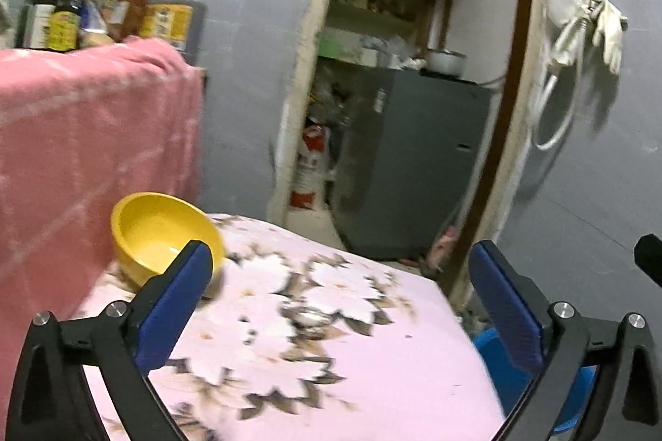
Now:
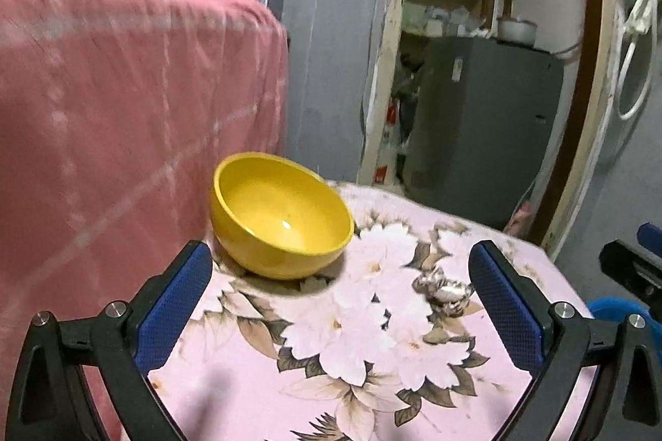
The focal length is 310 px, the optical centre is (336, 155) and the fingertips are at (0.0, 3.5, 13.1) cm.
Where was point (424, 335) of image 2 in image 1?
[282, 352]
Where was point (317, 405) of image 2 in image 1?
[180, 394]
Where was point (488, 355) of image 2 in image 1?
[344, 376]
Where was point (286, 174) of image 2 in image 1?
[177, 210]
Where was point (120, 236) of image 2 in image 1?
[43, 258]
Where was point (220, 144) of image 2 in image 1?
[126, 183]
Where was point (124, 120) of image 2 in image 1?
[43, 175]
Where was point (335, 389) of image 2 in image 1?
[194, 385]
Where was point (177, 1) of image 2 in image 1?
[81, 77]
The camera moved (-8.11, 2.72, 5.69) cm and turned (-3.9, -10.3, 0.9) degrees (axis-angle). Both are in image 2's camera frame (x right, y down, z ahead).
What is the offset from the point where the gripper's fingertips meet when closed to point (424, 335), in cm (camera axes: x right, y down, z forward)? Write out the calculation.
In image 1: (282, 352)
Lens distortion: too large to triangulate
Depth by eye ≈ 23.6 cm
Right of the camera ≈ 7.9 cm
Down from the camera ≈ 16.2 cm
From the fingertips = (right, down, depth) - fingertips = (7.9, 16.2, 23.6) - (0.0, 3.5, 13.1) = (7.9, 12.7, 10.5) cm
Between the fingers? no
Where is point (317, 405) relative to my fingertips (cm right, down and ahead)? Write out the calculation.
In image 1: (180, 394)
Lens distortion: too large to triangulate
Depth by eye ≈ 15.3 cm
Right of the camera ≈ -1.2 cm
Down from the camera ≈ 16.3 cm
From the fingertips = (right, down, depth) - fingertips = (-1.2, 16.3, 15.3) - (0.0, 3.5, 13.1) = (-1.2, 12.8, 2.2) cm
Between the fingers? no
